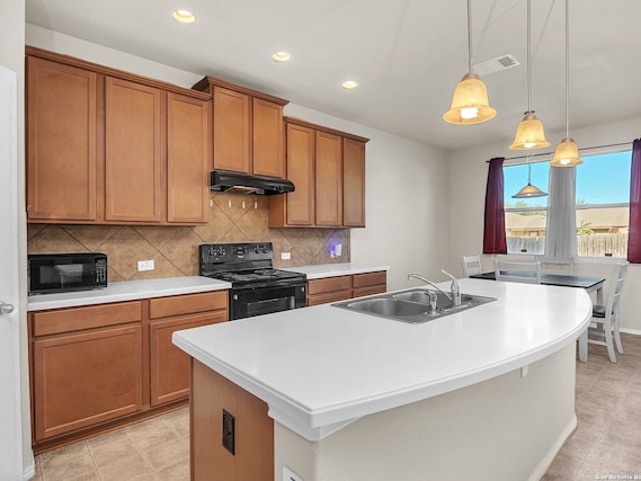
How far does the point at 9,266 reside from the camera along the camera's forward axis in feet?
6.20

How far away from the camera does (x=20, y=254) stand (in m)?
1.97

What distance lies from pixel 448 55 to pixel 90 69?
2593mm

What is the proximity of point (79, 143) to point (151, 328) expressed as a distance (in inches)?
51.3

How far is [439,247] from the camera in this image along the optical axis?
6267mm

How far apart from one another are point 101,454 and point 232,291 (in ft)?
4.12

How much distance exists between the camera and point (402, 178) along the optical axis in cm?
554

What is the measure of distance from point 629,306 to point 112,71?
5.99 metres

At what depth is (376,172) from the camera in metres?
5.14

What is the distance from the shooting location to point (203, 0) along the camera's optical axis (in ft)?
7.50

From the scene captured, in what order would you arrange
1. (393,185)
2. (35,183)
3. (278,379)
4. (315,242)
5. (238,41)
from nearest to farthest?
(278,379)
(35,183)
(238,41)
(315,242)
(393,185)

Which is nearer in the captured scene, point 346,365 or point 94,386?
point 346,365

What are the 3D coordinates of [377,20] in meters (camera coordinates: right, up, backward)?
(0.39, 1.47, -2.50)

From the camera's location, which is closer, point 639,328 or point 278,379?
point 278,379

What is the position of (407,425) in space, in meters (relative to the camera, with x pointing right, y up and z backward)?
(0.27, -0.58, -1.17)

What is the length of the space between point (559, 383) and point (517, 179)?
13.9 ft

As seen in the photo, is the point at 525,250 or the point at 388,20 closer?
the point at 388,20

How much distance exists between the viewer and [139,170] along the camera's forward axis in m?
2.75

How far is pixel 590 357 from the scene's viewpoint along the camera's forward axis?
12.3ft

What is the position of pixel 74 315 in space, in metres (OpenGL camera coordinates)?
(-1.45, -0.45, -2.27)

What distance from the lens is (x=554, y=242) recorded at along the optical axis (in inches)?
199

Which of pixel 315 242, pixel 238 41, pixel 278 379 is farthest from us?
pixel 315 242

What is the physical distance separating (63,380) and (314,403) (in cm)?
210
